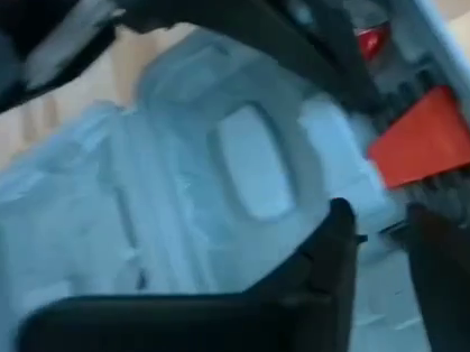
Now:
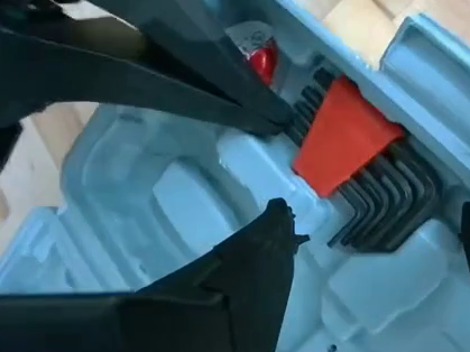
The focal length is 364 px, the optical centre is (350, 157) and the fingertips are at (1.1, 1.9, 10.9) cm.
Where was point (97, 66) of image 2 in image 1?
[240, 4]
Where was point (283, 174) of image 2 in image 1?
[358, 155]
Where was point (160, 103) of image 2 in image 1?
[275, 50]
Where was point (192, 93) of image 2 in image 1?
[308, 51]
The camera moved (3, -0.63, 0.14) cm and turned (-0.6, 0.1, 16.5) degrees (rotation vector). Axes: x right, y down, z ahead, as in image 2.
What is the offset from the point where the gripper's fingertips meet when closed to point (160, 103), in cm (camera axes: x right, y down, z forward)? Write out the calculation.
In image 1: (275, 50)
Lens distortion: small
With the camera's turn undone = (275, 50) rotated by (0.6, -0.1, -16.5) degrees = (246, 72)
Shift in x = 246 − 160 = 86 px
Pixels from centre = 246 − 350 = -104 px
Depth = (focal length × move right − pixels from centre × move ahead) / shift = (364 × 3 − (-104) × 0.14) / 86 = (1092 − (-14.56)) / 86 = 1106.56 / 86 = 12.9 cm
Right of the camera = (x − centre x) × depth / focal length = (160 − 350) × 12.9 / 364 = -6.7 cm
Down from the camera = (y − centre y) × depth / focal length = (103 − 157) × 12.9 / 364 = -1.9 cm
From the fingertips = (right, down, depth) − fingertips = (-6.7, -1.9, 12.9) − (1.1, 1.9, 10.9) = (-7.8, -3.8, 2.0) cm
If I closed now, would that point be between the fingertips? no
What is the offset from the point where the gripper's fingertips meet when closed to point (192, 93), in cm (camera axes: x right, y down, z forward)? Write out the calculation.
In image 1: (308, 51)
Lens distortion: small
With the camera's turn undone = (308, 51) rotated by (0.6, -0.1, -16.5) degrees = (278, 63)
Shift in x = 278 − 192 = 86 px
Pixels from centre = 278 − 350 = -72 px
Depth = (focal length × move right − pixels from centre × move ahead) / shift = (364 × 3 − (-72) × 0.14) / 86 = (1092 − (-10.08)) / 86 = 1102.08 / 86 = 12.8 cm
Right of the camera = (x − centre x) × depth / focal length = (192 − 350) × 12.8 / 364 = -5.6 cm
Down from the camera = (y − centre y) × depth / focal length = (93 − 157) × 12.8 / 364 = -2.3 cm
From the fingertips = (right, down, depth) − fingertips = (-5.6, -2.3, 12.8) − (1.1, 1.9, 10.9) = (-6.7, -4.2, 1.9) cm
If I closed now, would that point be between the fingertips? no
